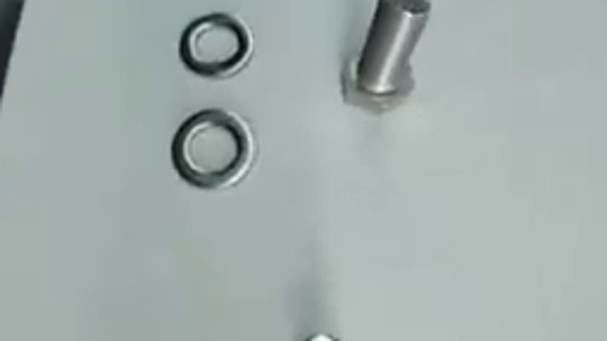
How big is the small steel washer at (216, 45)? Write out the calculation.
Real span: about 3.5 cm
Edges: (179, 45), (251, 45)
Span in the image = 251 - 179 = 72 px
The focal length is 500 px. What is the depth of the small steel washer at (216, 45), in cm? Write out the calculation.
Distance from the camera = focal length * real span / span in the image = 500 * 3.5 / 72 = 24.3 cm
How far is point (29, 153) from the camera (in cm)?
21.7
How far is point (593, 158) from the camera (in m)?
0.229
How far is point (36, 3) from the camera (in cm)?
24.6
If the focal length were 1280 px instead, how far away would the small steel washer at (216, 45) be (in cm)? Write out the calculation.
Distance from the camera = focal length * real span / span in the image = 1280 * 3.5 / 72 = 62.2 cm
